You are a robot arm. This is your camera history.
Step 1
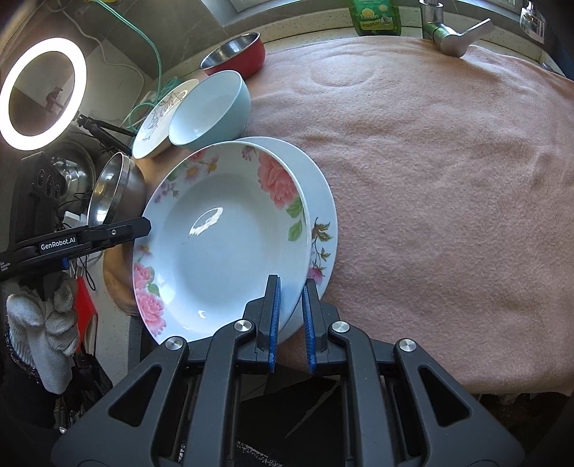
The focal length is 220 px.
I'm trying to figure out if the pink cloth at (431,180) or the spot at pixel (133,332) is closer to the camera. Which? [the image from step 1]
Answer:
Between the pink cloth at (431,180) and the spot at pixel (133,332), the one closer to the camera is the pink cloth at (431,180).
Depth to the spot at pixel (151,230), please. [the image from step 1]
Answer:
The spot at pixel (151,230) sits 7.5 inches from the camera.
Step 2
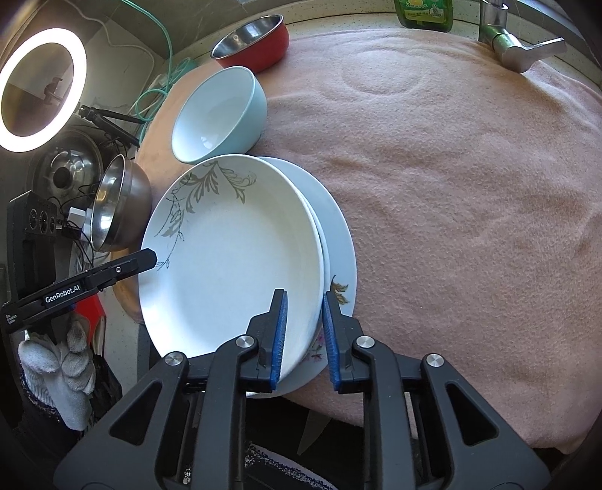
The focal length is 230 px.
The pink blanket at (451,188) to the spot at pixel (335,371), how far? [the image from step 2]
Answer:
Going straight from the pink blanket at (451,188) to the spot at pixel (335,371) covers 5.9 inches.
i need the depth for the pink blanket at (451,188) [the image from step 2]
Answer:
The distance between the lens and the pink blanket at (451,188) is 5.7 inches.
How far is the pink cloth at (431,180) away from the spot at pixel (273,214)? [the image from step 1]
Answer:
A string stretched from the pink cloth at (431,180) to the spot at pixel (273,214) would measure 5.2 inches.
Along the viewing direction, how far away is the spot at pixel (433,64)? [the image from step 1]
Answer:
The distance between the lens and the spot at pixel (433,64) is 6.9 inches.
